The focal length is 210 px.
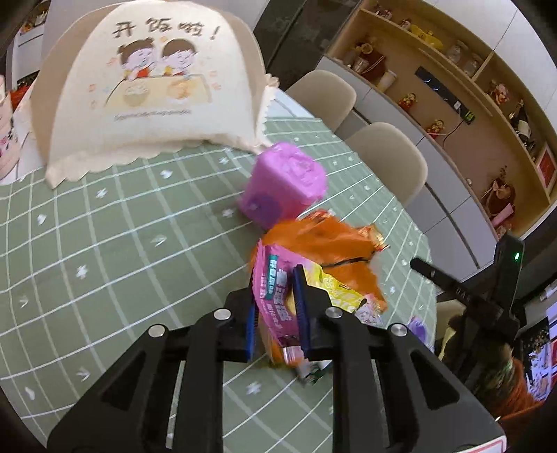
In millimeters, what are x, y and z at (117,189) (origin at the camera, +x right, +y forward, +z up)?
(-205, 218, 43)

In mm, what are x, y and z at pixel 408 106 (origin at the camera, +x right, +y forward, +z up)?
(865, 1044, 759)

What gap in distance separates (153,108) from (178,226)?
179 mm

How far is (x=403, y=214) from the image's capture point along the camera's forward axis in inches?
21.18

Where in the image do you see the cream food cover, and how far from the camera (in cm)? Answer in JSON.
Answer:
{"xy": [146, 87], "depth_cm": 21.6}

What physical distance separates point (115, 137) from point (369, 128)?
972mm

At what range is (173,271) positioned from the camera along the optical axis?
0.20 m

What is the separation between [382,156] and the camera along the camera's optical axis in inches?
33.52

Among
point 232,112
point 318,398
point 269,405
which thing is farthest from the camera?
point 232,112

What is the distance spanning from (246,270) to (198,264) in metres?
0.06

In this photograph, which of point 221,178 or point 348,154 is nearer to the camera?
point 221,178

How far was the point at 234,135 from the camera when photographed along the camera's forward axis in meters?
0.34

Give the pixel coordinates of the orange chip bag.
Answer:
(313,240)

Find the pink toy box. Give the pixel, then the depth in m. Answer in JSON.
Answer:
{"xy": [284, 185], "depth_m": 0.223}

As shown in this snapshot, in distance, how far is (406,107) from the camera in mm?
1053

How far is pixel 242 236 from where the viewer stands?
0.27m

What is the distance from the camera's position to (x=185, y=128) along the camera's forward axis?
28.4 centimetres

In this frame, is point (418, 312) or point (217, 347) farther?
point (418, 312)

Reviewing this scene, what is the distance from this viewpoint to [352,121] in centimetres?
115.1

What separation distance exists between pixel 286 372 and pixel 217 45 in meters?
0.46
